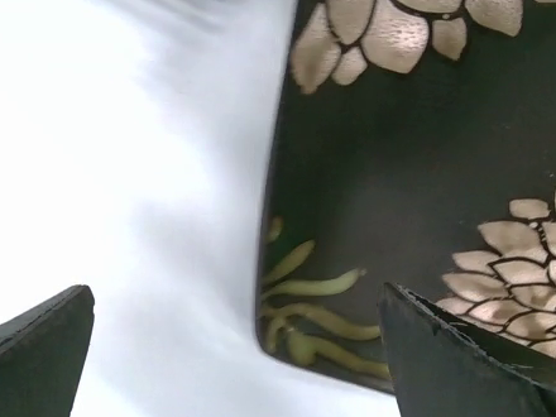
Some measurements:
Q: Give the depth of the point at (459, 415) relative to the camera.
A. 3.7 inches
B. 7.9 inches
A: A
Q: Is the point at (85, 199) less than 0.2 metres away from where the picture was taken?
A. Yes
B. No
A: B
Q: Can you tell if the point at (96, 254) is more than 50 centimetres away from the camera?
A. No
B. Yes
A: A
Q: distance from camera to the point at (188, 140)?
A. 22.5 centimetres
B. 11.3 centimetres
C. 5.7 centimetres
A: A
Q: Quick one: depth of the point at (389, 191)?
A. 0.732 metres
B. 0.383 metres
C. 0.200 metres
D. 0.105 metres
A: C
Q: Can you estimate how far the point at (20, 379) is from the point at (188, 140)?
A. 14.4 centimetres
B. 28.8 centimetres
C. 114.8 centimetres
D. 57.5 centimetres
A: A
